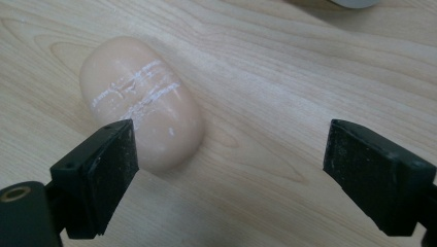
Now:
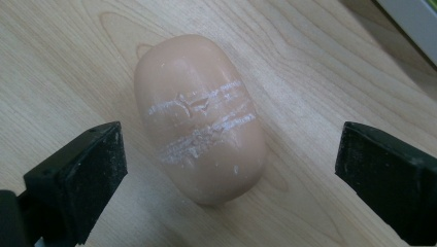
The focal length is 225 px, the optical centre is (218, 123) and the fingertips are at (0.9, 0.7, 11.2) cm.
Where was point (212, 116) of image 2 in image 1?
[140, 93]
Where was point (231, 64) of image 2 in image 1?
[151, 50]
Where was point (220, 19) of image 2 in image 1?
[142, 21]
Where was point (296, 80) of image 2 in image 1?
[218, 50]
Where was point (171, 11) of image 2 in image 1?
[104, 27]
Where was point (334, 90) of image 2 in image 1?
[253, 47]
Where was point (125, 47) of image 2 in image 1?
[75, 66]
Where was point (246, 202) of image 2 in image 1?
[204, 165]
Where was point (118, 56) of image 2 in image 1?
[70, 74]
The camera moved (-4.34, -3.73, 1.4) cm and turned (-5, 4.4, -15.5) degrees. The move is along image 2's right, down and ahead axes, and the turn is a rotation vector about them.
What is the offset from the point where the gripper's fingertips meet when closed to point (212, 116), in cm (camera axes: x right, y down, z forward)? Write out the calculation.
In image 1: (140, 93)
Lens distortion: small
Without the rotation = (140, 93) rotated by (5, -4.4, 15.5) degrees = (133, 48)
Parallax in x = 133 - 212 = -79 px
Pixels from centre = 133 - 218 = -85 px
Depth = (focal length × move right - pixels from centre × move ahead) / parallax = (225 × (-4.34) - (-85) × 1.4) / (-79) = (-976.5 - (-119)) / (-79) = -857.5 / (-79) = 10.9 cm
Right of the camera = (x - centre x) × depth / focal length = (212 - 218) × 10.9 / 225 = -0.3 cm
Down from the camera = (y - centre y) × depth / focal length = (116 - 123) × 10.9 / 225 = -0.3 cm
From the fingertips = (right, down, depth) - fingertips = (-0.3, -0.3, 10.9) - (0.9, 0.7, 11.2) = (-1.2, -1.0, -0.3) cm
Would closing now pinch that exact spot? maybe
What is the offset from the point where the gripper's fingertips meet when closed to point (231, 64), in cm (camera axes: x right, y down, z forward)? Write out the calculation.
In image 1: (151, 50)
Lens distortion: small
Without the rotation = (151, 50) rotated by (5, -4.4, 15.5) degrees = (155, 7)
Parallax in x = 155 - 231 = -76 px
Pixels from centre = 155 - 218 = -63 px
Depth = (focal length × move right - pixels from centre × move ahead) / parallax = (225 × (-4.34) - (-63) × 1.4) / (-76) = (-976.5 - (-88.2)) / (-76) = -888.3 / (-76) = 11.7 cm
Right of the camera = (x - centre x) × depth / focal length = (231 - 218) × 11.7 / 225 = 0.7 cm
Down from the camera = (y - centre y) × depth / focal length = (64 - 123) × 11.7 / 225 = -3.1 cm
From the fingertips = (right, down, depth) - fingertips = (0.7, -3.1, 11.7) - (0.9, 0.7, 11.2) = (-0.2, -3.8, 0.5) cm
Would closing now pinch that exact spot? no
